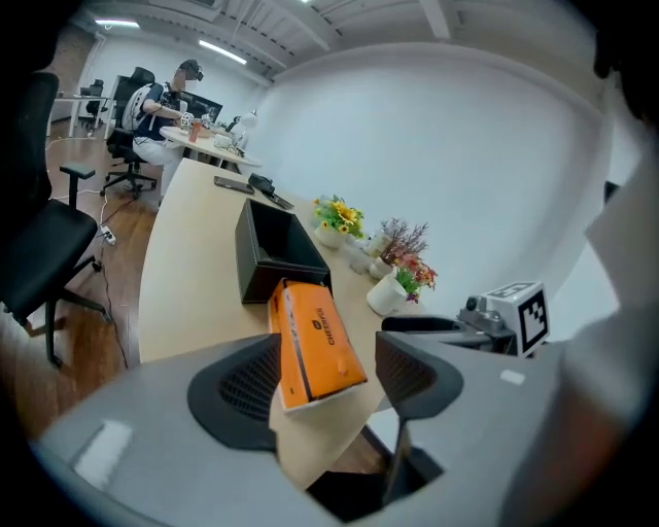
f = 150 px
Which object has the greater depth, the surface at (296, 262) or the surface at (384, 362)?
That would be the surface at (296, 262).
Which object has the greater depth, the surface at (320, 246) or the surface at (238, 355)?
That would be the surface at (320, 246).
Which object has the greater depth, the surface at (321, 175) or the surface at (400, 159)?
That would be the surface at (321, 175).
